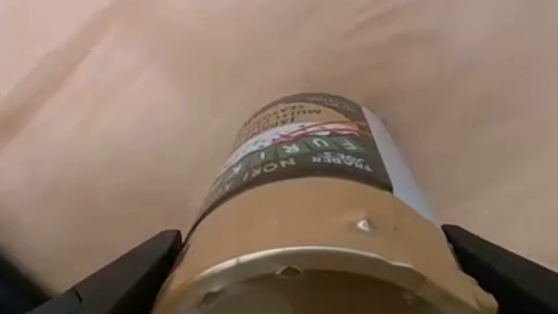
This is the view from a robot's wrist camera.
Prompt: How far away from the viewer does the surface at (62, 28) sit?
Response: 174 millimeters

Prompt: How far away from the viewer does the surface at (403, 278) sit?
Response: 64 millimeters

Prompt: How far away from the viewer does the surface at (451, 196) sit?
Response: 188 millimeters

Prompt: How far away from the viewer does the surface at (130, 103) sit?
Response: 183 millimeters

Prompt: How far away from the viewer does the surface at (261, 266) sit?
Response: 64 millimeters

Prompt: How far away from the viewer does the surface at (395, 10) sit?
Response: 165 millimeters

